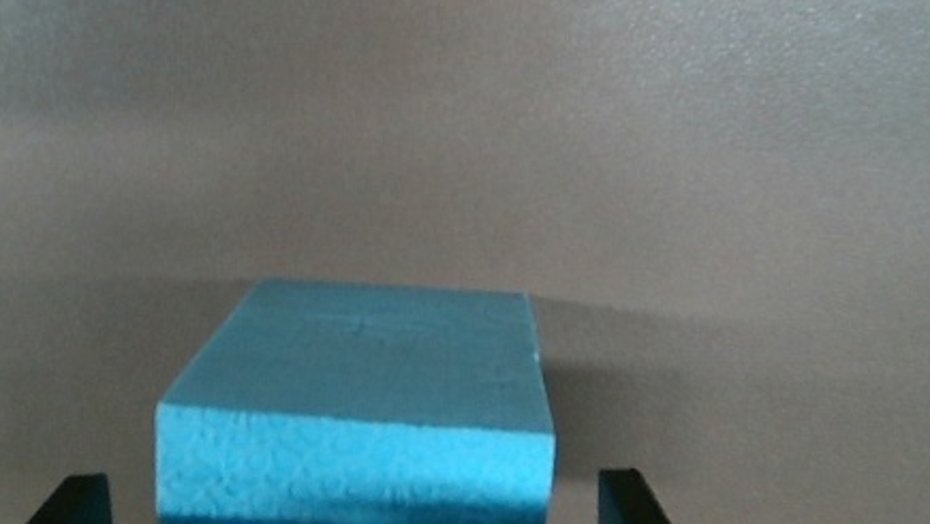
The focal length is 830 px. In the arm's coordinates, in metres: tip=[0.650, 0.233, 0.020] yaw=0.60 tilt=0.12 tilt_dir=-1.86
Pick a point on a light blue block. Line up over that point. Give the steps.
Light blue block: pixel (358, 510)
Spot straight below the gripper: (356, 482)
Error right in the image ≈ 0.007 m
Error up in the image ≈ 0.019 m (measured parallel to the ground, though from here the point appears below the landing spot)
Image right, in the arm's axes = (cos(yaw), sin(yaw)) = (cos(0.60), sin(0.60)) = (0.825, 0.565)
Image up, in the arm's axes = (-sin(yaw), cos(yaw)) = (-0.565, 0.825)
Move = error right × image right + error up × image up = 0.007 × (0.825, 0.565) + 0.019 × (-0.565, 0.825) = (-0.005, 0.020) m
Target = tip + move = (0.650, 0.233) + (-0.005, 0.020) = (0.645, 0.253) m
Length of the move = √((-0.005)² + 0.020²) = 0.021 m
Lined up before moving (within 0.02 m)? 0.021 ≥ 0.02, so no
